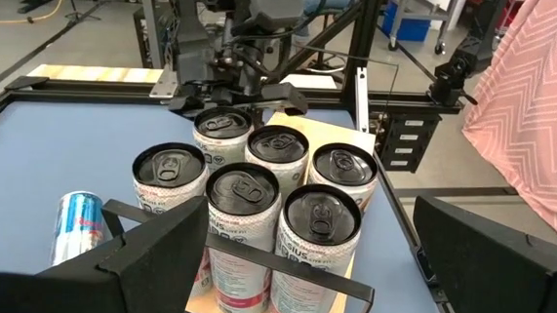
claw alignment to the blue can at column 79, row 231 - 246 mm left, 150 mm down
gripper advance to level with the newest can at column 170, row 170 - 120 mm
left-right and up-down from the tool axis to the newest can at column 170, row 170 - 95 mm left, 35 mm down
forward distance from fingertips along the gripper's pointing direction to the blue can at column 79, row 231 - 211 mm
